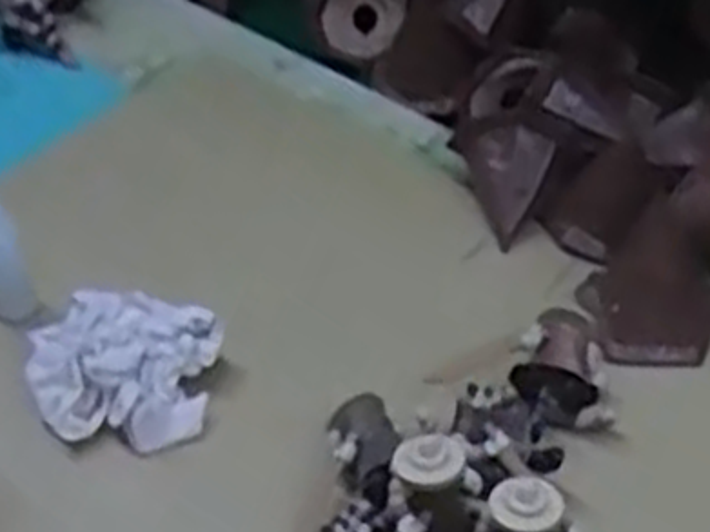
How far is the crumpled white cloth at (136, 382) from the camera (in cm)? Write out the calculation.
Endpoints: (25, 362), (216, 361)
Physical size ~ 8.4 cm
Size in pixels = sqrt((216 - 25)**2 + (362 - 361)**2) = 191 px
Focal length ~ 1350 px
Depth = focal length * physical size / size in pixels = 1350 * 8.4 / 191 = 59.4 cm
